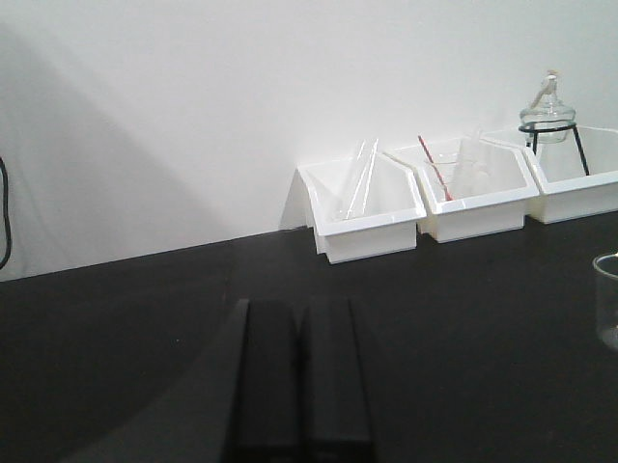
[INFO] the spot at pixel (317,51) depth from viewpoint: 0.81 m
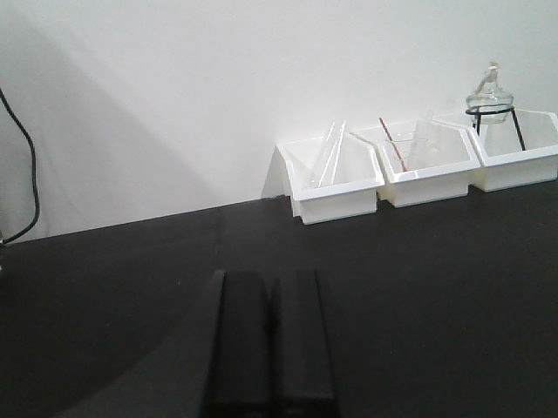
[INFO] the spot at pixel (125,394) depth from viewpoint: 0.07 m
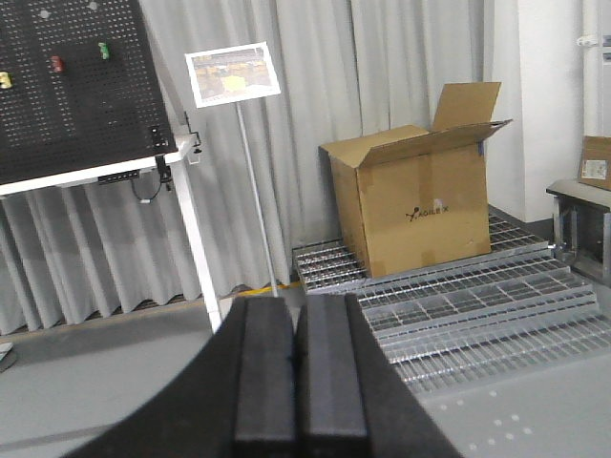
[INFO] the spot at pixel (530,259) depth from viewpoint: 1.88 m
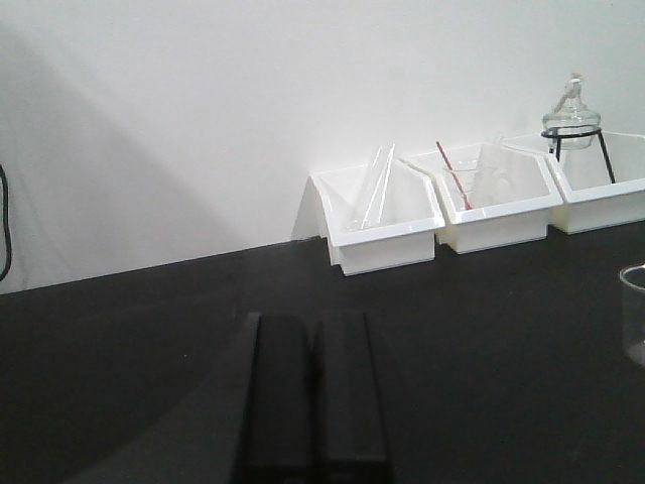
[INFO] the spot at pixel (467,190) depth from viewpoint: 0.86 m
